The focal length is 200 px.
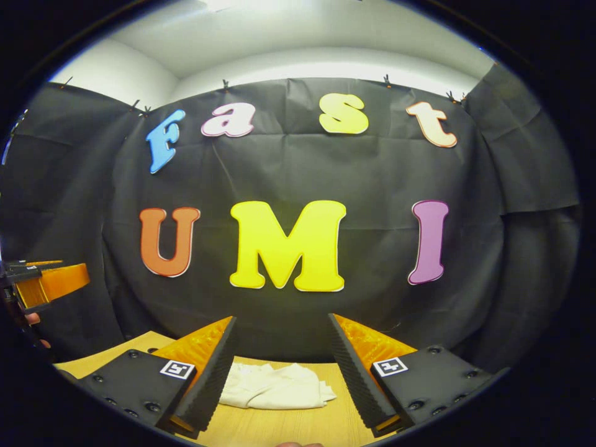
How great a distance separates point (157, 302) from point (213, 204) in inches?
19.67

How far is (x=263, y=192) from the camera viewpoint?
614mm

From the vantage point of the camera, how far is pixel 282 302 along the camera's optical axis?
0.56 m

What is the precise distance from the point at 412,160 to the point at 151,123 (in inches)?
44.78

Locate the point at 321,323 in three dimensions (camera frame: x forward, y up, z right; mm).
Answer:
(554, -357, 79)

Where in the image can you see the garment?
[272,386]

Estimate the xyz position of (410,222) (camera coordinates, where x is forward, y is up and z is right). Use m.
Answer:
(0.574, 0.006, 0.366)

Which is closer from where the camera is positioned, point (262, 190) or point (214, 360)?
point (214, 360)

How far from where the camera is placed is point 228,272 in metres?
0.58

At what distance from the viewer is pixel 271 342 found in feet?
1.82

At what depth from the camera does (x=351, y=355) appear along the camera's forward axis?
0.08 metres

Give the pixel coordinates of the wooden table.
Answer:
(282,428)

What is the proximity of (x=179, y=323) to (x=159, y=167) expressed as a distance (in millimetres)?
698

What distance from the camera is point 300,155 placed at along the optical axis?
24.79 inches

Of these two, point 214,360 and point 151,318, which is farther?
point 151,318

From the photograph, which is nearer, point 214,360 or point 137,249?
point 214,360

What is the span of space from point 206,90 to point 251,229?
0.82 m

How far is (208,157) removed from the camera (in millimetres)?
624

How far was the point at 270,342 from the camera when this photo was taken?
1.823 ft
